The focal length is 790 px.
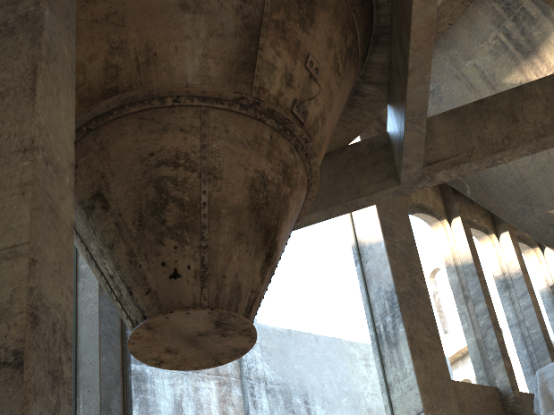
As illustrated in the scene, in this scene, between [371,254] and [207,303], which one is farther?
[371,254]

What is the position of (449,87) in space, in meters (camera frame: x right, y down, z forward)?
(2.34, -1.61, 11.03)

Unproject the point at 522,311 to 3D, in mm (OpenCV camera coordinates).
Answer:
(3457, 1476, 11124)

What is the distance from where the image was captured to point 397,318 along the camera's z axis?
378 inches

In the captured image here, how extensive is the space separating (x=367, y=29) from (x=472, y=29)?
4648mm

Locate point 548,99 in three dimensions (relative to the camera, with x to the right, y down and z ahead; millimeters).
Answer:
(2395, -937, 7215)

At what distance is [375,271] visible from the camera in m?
10.2

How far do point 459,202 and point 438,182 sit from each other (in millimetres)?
4325

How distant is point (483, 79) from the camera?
10.7 m

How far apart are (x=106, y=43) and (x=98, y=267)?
1.41m

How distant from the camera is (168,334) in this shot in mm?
4819

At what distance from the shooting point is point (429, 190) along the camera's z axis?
11.6 metres

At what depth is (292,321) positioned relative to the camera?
27.2 m

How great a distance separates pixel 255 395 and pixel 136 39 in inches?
1850

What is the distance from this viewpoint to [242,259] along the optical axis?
16.1 feet

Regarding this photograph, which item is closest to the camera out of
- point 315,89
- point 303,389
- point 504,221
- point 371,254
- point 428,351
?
point 315,89

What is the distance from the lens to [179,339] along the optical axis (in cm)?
488

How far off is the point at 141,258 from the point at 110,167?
612mm

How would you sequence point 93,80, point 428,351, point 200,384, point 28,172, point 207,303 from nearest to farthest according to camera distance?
point 28,172 < point 207,303 < point 93,80 < point 428,351 < point 200,384

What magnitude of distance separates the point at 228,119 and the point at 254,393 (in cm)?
4676

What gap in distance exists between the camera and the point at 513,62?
410 inches

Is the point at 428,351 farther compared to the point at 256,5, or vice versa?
the point at 428,351

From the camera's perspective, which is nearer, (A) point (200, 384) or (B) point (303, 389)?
(A) point (200, 384)
